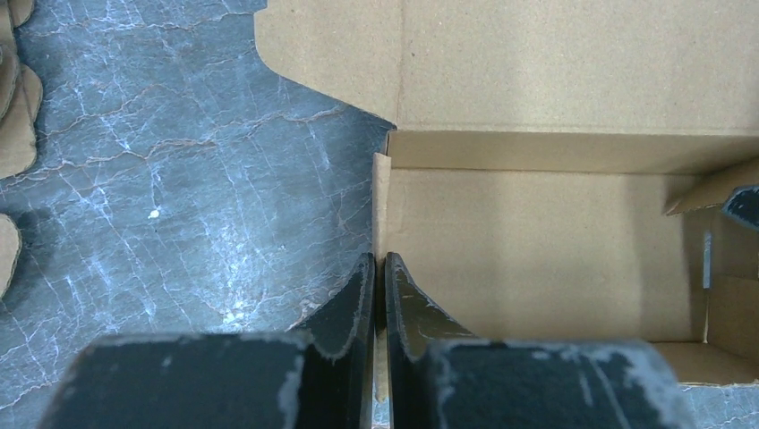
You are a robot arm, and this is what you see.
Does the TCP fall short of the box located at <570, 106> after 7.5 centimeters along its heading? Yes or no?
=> no
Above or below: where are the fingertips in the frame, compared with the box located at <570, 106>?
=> below
